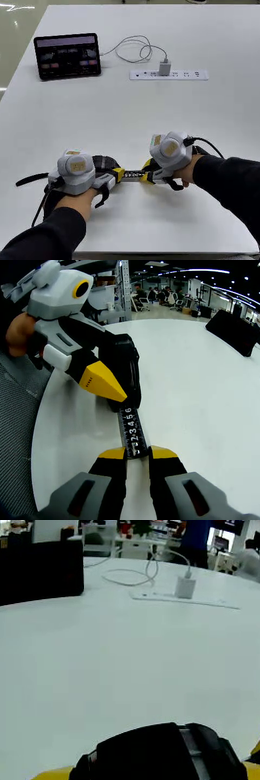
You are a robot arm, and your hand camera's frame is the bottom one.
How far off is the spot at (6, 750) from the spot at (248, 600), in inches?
29.9
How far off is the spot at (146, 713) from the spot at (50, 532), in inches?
227.9
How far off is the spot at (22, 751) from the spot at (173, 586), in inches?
22.1
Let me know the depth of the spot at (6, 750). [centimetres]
14.1
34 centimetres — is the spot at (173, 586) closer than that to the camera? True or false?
false
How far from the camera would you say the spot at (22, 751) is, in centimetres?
14.4
